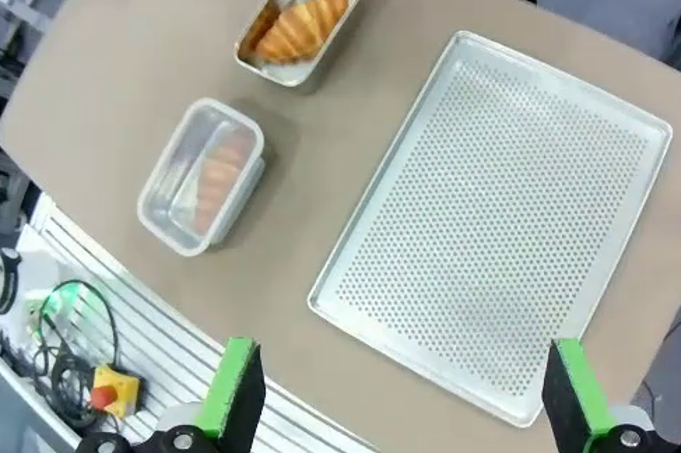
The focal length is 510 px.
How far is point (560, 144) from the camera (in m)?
0.599
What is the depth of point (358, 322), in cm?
60.1
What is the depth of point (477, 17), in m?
0.650
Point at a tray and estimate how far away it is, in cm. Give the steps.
Pixel: (488, 228)
Edges: (414, 371), (574, 77)
Apparent size = sqrt((574 - 414)^2 + (371 - 77)^2) = 335 px
Actual size: about 41.3 cm
Depth = focal length * actual size / apparent size = 510 * 41.3 / 335 = 62.9 cm
